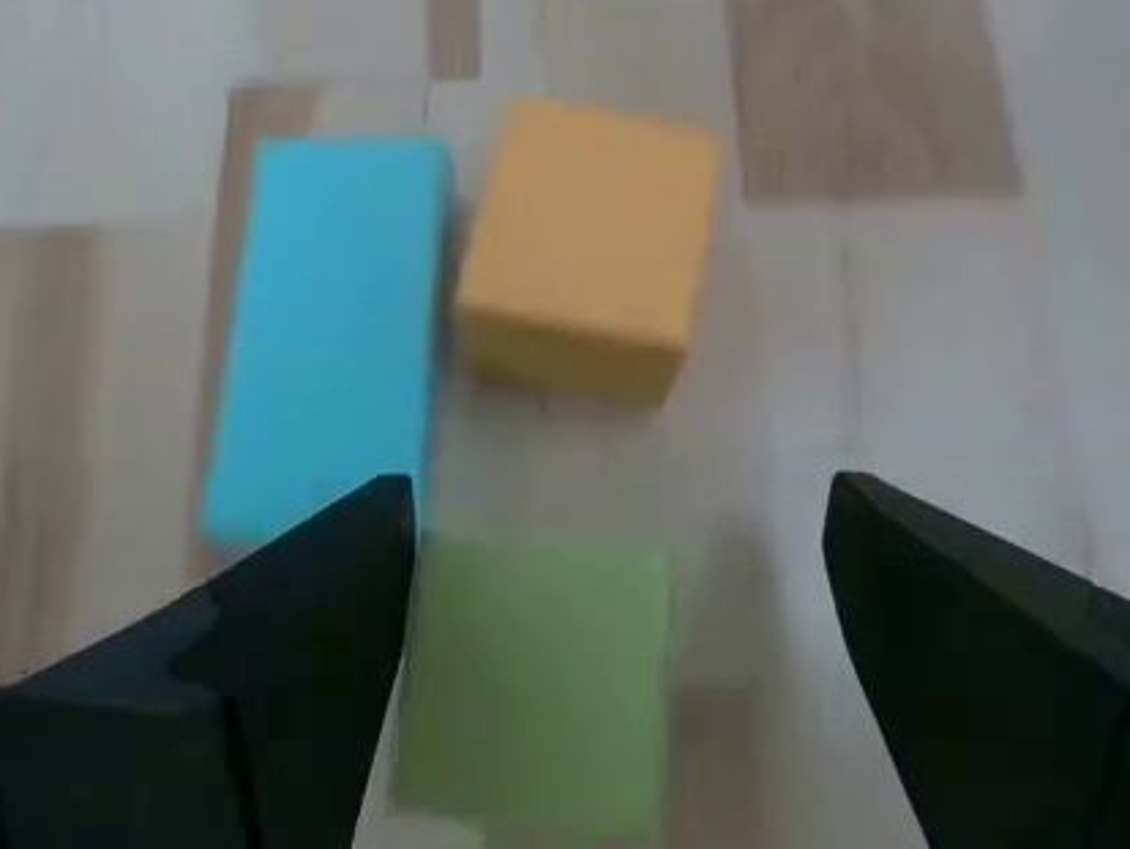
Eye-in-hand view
Query: Using column numbers that increase to the right, is the column of the blue bar the bigger number compared with the green cube at x=536, y=681? Format: JSON
Result: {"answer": "no"}
Query: If the frame were rotated by two half-turns, where would the green cube at x=536, y=681 sit relative to the blue bar, left or right? Format: JSON
Result: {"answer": "right"}
